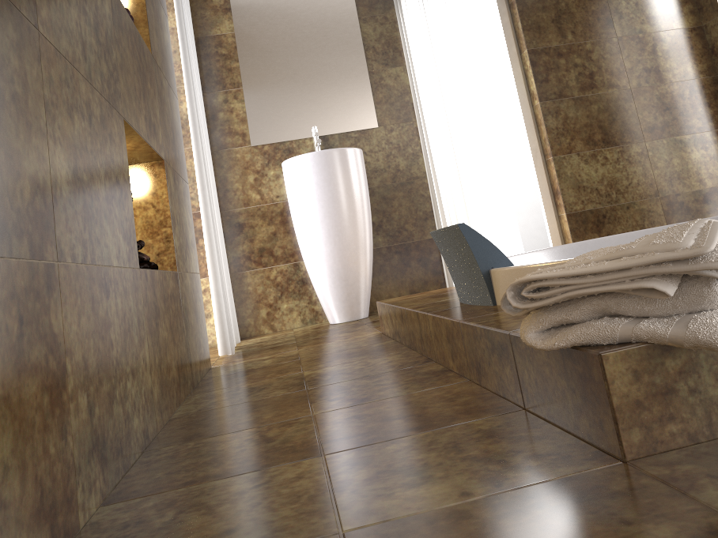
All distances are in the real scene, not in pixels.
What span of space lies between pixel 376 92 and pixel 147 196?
222cm

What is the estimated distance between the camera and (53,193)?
1.02 meters

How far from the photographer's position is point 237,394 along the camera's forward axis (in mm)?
1949

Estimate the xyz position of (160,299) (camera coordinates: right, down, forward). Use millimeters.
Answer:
(-510, 72, 1832)

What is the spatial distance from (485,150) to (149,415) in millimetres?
3011

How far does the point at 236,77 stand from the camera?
13.1 feet

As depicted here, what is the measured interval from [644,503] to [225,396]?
1.38 m

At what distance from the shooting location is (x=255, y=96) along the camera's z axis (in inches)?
157

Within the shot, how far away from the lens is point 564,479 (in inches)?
32.9

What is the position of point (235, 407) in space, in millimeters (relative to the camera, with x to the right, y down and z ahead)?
(-296, 321, 1756)

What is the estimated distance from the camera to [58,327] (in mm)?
994

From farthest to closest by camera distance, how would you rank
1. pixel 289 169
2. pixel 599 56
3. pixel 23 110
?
pixel 599 56
pixel 289 169
pixel 23 110

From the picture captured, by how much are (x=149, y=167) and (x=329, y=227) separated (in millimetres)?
1523

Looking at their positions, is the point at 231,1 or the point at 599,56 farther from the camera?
the point at 599,56

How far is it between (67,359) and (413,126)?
3.31 m

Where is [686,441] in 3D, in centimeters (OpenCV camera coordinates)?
(39, 20, 86)

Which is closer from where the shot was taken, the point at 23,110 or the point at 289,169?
the point at 23,110

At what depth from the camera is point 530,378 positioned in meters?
1.13

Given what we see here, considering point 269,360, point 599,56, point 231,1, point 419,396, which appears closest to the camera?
point 419,396

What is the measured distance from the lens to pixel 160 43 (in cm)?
244

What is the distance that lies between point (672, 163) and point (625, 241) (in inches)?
72.1

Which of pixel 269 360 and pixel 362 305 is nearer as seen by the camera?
pixel 269 360

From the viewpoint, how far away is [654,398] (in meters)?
0.86
